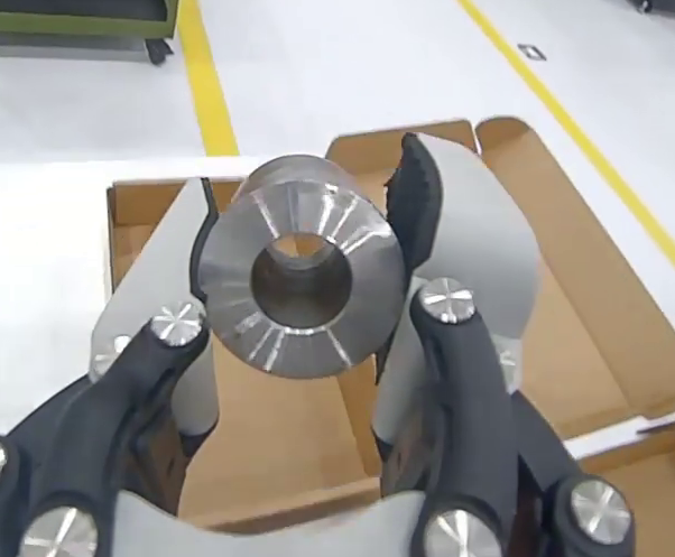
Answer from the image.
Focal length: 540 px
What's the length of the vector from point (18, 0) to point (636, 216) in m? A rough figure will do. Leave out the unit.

2.1

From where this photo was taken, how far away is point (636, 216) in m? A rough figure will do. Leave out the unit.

1.9

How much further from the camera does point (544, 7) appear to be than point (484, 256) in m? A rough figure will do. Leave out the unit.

2.5

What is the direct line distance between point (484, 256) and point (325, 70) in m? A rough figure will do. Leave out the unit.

1.8

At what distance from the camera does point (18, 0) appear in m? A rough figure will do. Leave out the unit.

1.3

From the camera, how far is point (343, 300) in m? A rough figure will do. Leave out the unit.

0.1

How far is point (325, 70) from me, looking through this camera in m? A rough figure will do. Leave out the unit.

1.8

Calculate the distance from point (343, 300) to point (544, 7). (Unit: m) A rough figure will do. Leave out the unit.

3.0

